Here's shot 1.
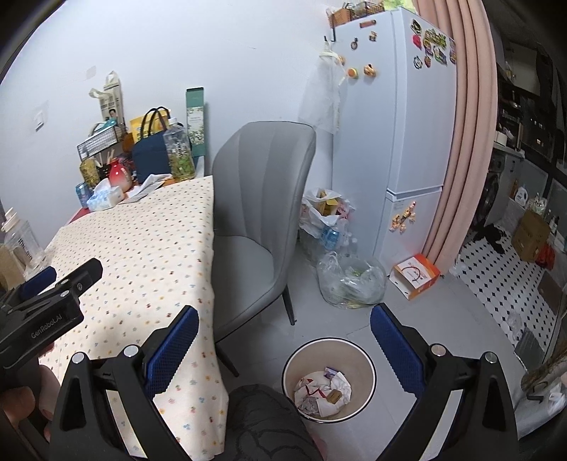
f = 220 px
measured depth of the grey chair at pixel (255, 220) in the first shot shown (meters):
0.843
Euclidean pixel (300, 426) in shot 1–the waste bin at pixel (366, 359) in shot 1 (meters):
0.287
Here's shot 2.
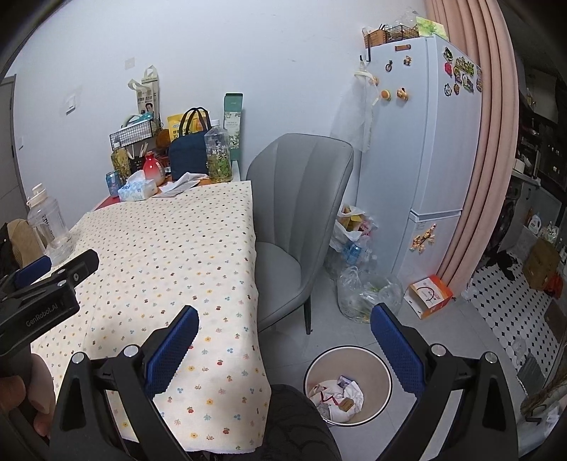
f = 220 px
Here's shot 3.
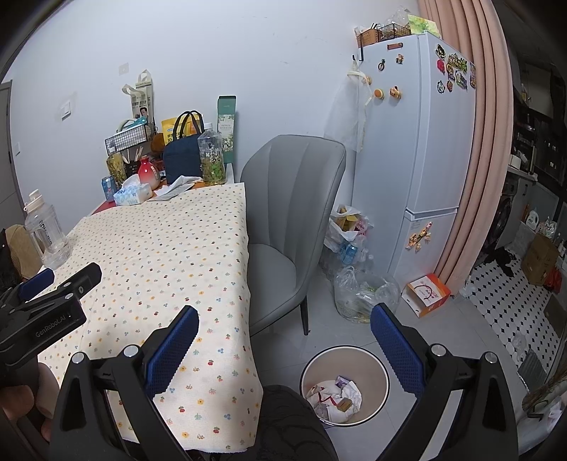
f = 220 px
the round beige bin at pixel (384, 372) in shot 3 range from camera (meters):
0.473
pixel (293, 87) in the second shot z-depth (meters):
0.938
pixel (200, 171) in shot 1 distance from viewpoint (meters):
0.768
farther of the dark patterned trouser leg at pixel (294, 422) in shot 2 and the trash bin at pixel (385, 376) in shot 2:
trash bin
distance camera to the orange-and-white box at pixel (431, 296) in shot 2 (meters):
1.050
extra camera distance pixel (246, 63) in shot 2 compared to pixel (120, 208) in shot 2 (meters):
0.205
